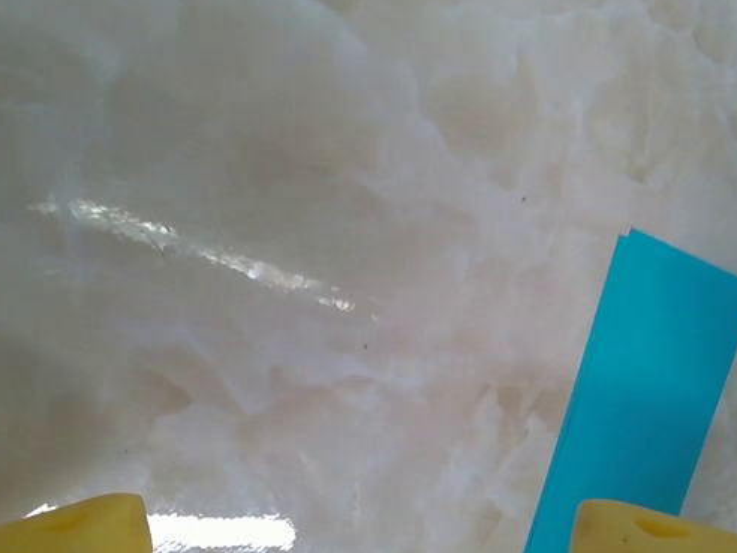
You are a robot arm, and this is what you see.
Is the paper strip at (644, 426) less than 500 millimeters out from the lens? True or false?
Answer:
true
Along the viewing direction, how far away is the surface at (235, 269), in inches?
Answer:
4.3 inches
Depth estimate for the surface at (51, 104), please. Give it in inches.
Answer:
3.5 inches
